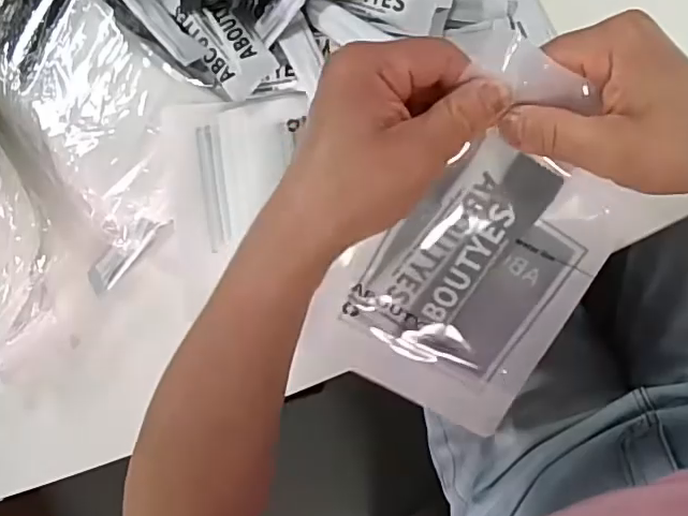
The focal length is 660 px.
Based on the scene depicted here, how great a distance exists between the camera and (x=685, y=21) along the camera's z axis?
363 millimetres

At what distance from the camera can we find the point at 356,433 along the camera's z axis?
3.749ft

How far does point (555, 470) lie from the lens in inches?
18.28

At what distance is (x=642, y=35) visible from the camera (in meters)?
0.232

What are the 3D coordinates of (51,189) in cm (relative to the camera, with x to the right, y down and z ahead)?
(-23.3, -4.2, 47.9)

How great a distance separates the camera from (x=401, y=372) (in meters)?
0.372

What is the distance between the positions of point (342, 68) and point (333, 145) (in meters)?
0.032

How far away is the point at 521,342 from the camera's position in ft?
1.079

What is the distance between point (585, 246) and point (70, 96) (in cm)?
39.0

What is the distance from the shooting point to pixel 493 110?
26.5cm

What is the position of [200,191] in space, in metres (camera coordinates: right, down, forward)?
(-0.103, -0.043, 0.462)

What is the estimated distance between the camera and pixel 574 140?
24.4 cm

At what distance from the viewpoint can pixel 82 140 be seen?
1.513 ft

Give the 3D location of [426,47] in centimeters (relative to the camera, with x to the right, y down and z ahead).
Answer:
(3.2, -8.6, 25.9)
